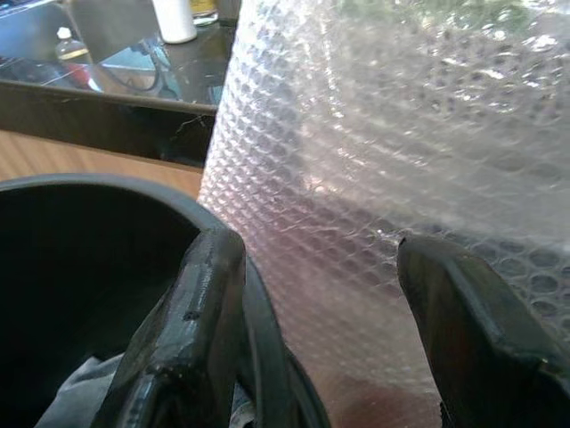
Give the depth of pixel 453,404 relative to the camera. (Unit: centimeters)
7.4 cm.
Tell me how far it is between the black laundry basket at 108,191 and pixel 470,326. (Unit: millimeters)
168 mm.
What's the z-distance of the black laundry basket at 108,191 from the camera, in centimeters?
17.7 cm.
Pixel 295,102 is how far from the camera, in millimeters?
152 mm.
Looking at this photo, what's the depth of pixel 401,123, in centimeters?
12.4 cm.
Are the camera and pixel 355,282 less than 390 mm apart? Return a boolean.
True
